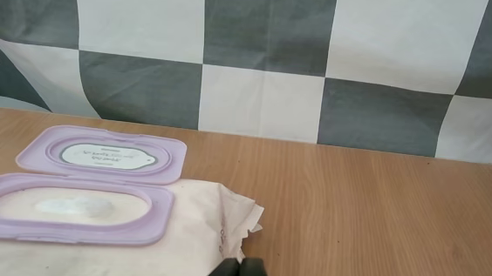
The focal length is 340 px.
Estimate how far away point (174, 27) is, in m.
0.410
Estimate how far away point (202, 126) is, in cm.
44.3
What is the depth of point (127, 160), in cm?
26.1
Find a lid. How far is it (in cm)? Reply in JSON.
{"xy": [90, 152], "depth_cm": 25.9}
